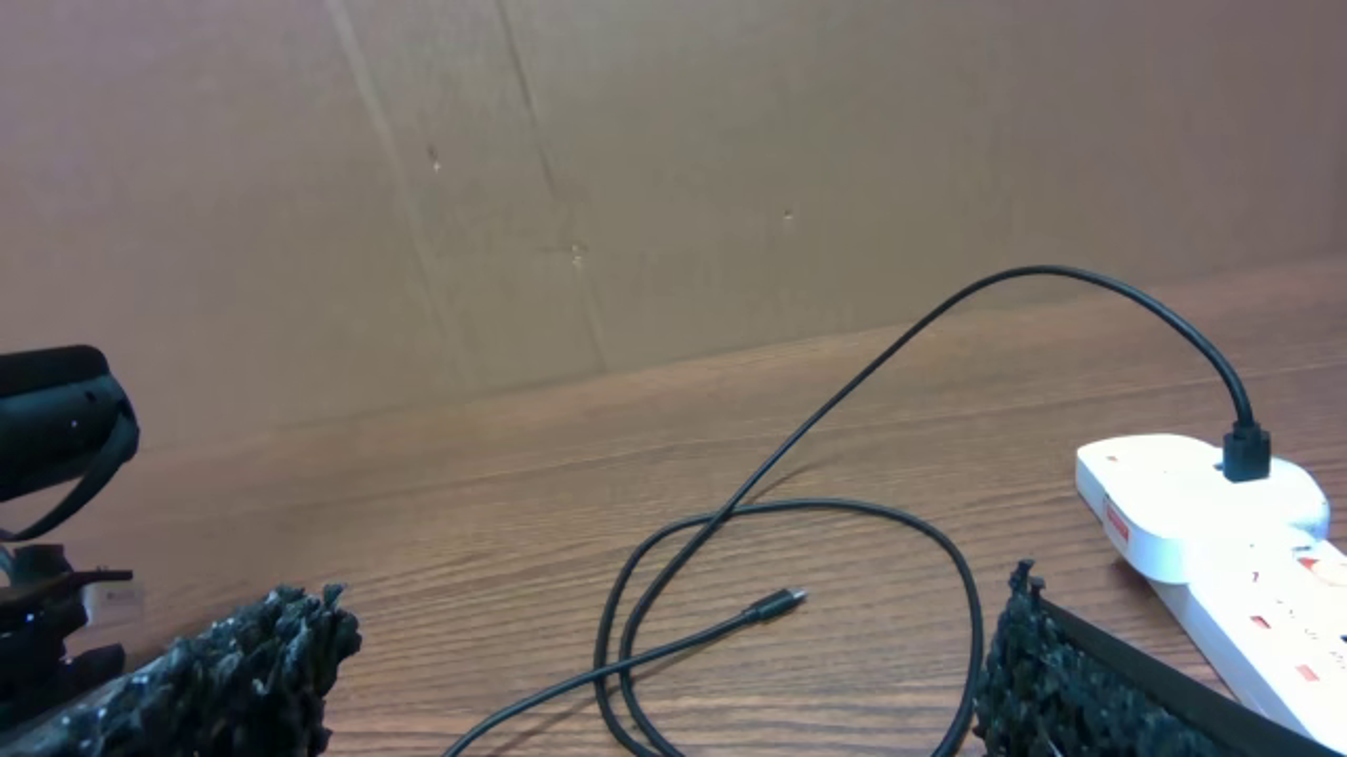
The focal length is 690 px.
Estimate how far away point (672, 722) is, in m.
0.30
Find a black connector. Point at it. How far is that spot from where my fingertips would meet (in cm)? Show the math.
Where the fingertips would meet: at (665, 626), depth ~ 9.5 cm
Black connector: at (1247, 463), depth ~ 26.0 cm
Forward = object depth - fingertip depth = 26.0 - 9.5 = 16.5 cm
Right of the fingertips ~ 22.3 cm
Down from the fingertips ~ -0.1 cm
Straight-line distance = sqrt(forward**2 + right**2 + down**2) = sqrt(16.5**2 + 22.3**2 + (-0.1)**2) = 27.7 cm
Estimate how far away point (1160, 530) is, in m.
0.27
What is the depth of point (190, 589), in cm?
48.8
